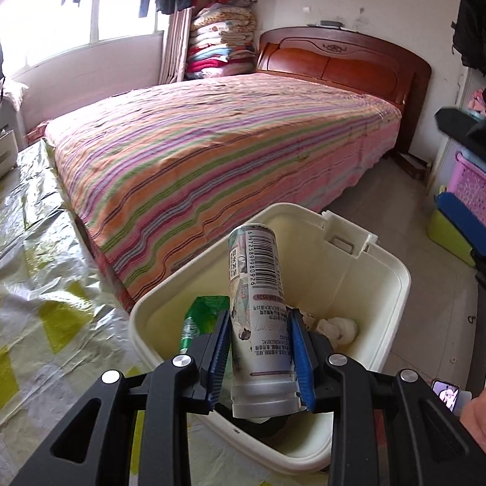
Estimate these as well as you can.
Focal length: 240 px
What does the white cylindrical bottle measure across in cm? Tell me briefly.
My estimate is 2.6 centimeters.

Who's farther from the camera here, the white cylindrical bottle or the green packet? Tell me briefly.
The green packet is further away.

